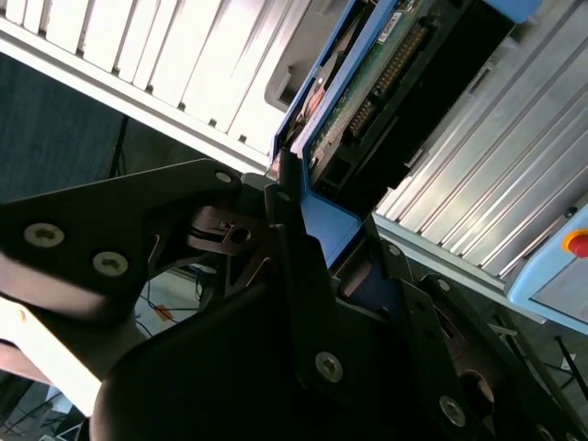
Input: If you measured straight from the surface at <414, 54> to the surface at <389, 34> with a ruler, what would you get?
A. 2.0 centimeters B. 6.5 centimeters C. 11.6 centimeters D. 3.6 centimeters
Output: A.
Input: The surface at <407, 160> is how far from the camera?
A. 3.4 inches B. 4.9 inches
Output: B.
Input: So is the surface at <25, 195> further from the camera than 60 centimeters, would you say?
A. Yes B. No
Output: A.
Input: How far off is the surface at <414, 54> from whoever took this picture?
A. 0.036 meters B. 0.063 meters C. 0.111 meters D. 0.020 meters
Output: C.
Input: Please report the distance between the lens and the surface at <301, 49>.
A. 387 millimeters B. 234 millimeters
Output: A.
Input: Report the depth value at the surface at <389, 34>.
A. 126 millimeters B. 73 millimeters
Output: A.
